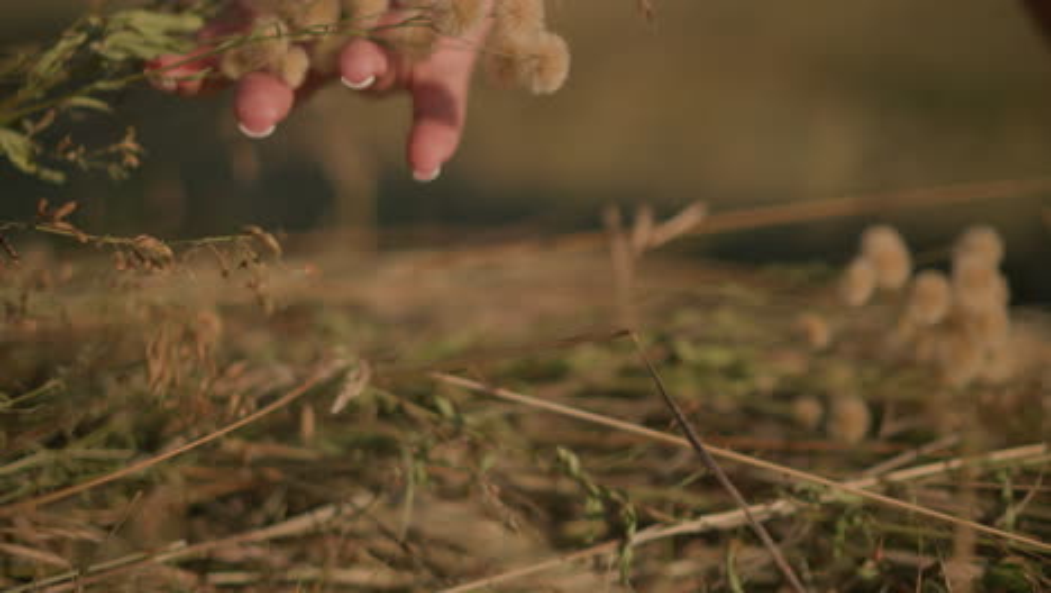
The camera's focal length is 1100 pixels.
Operator: How far should the jaws open to grab the flower cluster near (942, 302)? In cm, please.
Robot: 6.0
Operator: What's the distance to the flower cluster near (942, 302) from the camera position? In cm, please.
Robot: 35.4
